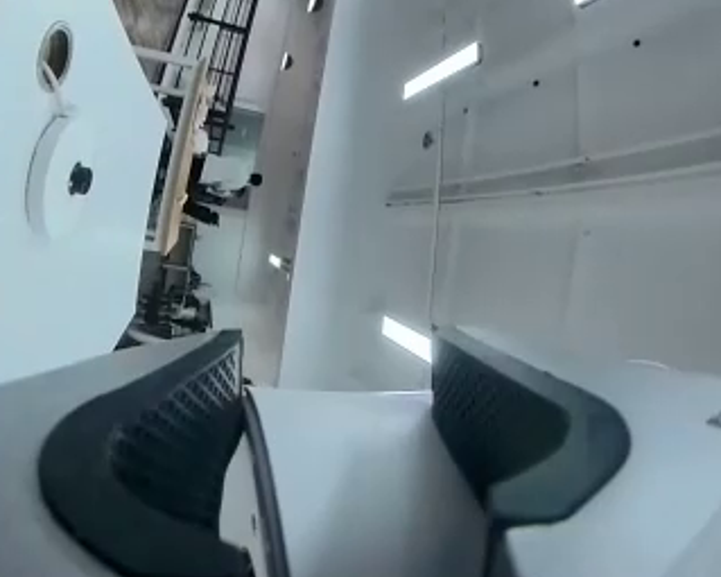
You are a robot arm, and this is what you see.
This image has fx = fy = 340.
Straight-line distance, pixel (636, 102) to pixel (489, 10) in meters? Answer: 2.17
If I'm looking through this camera, how far away is pixel (468, 39) in meters? Answer: 3.12
Under 2 meters from the camera, pixel (279, 35)? Answer: No.
depth of pixel (636, 161)
In meters, please. Answer: 1.68
Depth estimate for pixel (532, 297), please. In meters, please. Answer: 2.53
